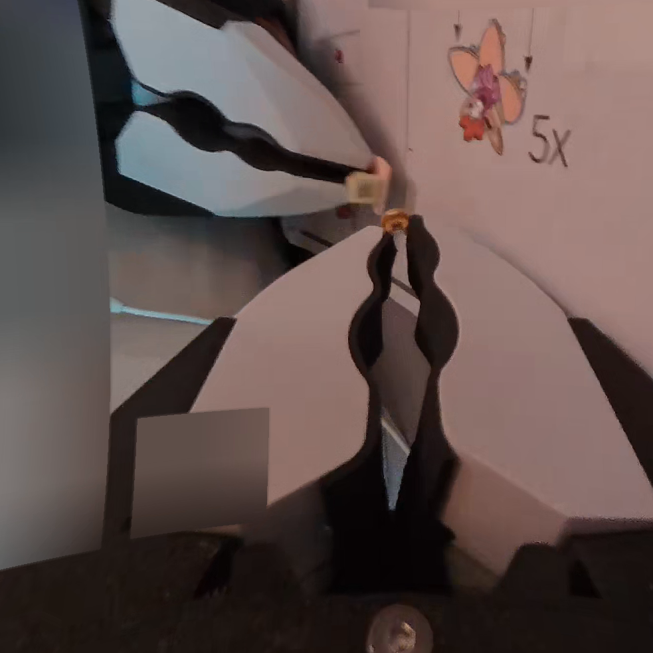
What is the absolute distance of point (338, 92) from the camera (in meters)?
0.20

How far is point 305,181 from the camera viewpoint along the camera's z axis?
15.9cm

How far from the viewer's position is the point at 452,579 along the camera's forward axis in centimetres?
15.2

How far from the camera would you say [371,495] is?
0.08 meters

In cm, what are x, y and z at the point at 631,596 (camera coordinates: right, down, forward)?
(3.2, 2.8, 5.5)

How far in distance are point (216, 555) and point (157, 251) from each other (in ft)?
0.68

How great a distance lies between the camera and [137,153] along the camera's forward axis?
190 millimetres

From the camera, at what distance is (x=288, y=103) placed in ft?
0.50

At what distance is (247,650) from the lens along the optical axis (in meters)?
0.05

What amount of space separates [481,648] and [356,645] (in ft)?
0.04

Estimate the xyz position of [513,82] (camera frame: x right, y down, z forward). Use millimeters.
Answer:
(41, -54, 108)

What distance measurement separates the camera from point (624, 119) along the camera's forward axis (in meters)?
0.08

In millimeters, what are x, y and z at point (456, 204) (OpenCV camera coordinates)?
(35, -33, 136)

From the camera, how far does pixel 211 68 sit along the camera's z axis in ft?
0.52
